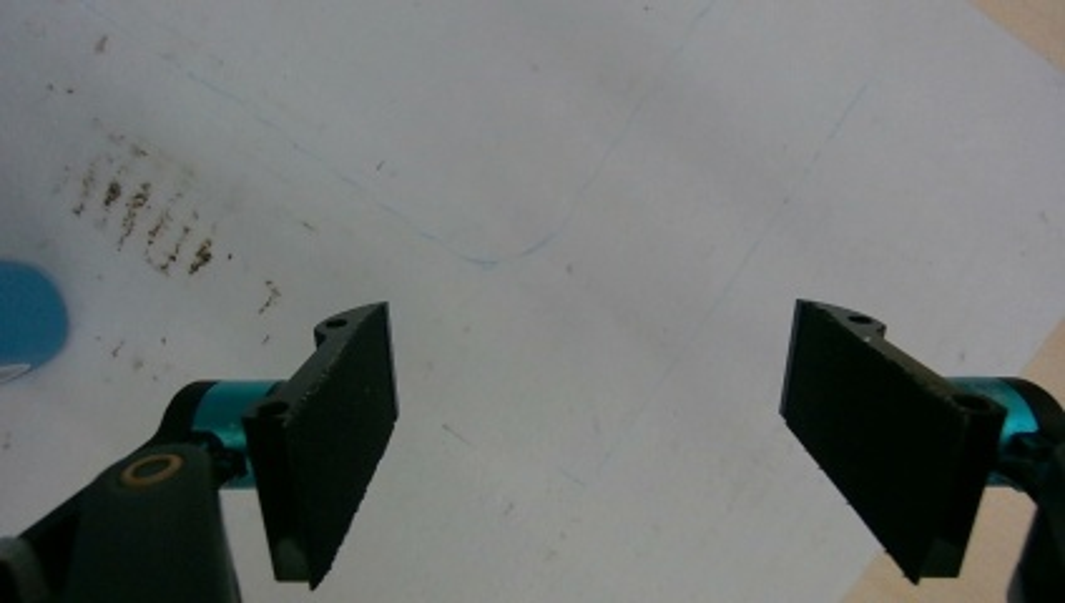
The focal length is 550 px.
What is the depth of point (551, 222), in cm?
22.8
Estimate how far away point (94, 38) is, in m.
0.22
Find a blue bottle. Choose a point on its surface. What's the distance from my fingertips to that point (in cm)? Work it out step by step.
Where the fingertips would meet: at (574, 332), depth ≈ 11.2 cm
Blue bottle: at (33, 322), depth ≈ 22.0 cm
Forward = object depth − fingertip depth = 22.0 − 11.2 = 10.8 cm
Right of the fingertips ≈ -21.1 cm
Down from the fingertips ≈ 0.2 cm
Distance = √(forward² + right² + down²) = √(10.8² + (-21.1)² + 0.2²) = 23.7 cm
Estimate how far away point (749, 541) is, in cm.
23.7
